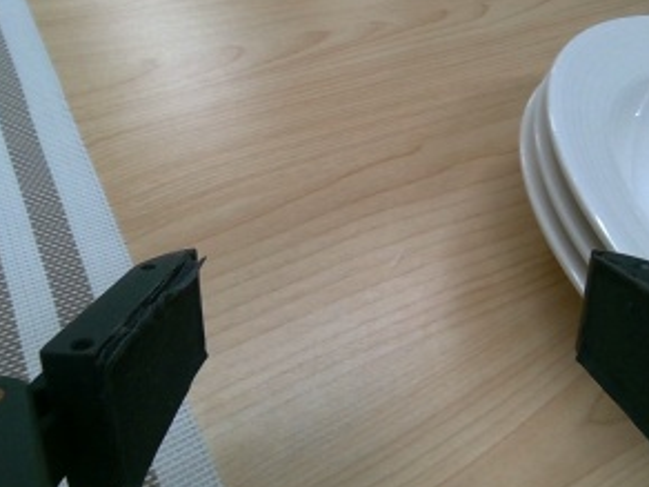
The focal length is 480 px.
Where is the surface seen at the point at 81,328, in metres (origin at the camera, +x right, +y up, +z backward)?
(-0.034, -0.012, -0.069)

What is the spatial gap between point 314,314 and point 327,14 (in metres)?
0.191

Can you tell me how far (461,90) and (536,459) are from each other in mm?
182

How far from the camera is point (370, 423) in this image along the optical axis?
14.7 centimetres

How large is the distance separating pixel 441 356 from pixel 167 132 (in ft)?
0.471

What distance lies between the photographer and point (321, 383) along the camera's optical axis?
0.153 meters

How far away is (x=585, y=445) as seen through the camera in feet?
0.493

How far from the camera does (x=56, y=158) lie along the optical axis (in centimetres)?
19.2

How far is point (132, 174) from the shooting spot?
193 millimetres

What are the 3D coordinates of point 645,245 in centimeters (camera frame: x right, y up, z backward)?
(9.7, -0.1, -14.0)

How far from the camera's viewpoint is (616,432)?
154 mm

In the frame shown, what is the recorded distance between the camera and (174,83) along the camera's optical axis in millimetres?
226

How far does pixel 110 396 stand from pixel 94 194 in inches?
5.43

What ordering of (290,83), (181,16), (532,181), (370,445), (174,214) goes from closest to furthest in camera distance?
(370,445) < (532,181) < (174,214) < (290,83) < (181,16)

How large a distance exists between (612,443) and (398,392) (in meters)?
0.072

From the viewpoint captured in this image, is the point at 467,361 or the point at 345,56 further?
the point at 345,56

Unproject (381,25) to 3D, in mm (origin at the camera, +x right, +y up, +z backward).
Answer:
(33, 125, -277)

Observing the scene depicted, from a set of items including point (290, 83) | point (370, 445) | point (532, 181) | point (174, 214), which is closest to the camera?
point (370, 445)

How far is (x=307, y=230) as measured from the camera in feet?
0.613

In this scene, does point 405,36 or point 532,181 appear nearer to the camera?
point 532,181

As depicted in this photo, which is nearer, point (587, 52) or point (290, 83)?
point (587, 52)

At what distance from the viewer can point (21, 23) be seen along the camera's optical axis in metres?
0.237

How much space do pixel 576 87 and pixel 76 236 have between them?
0.189 m
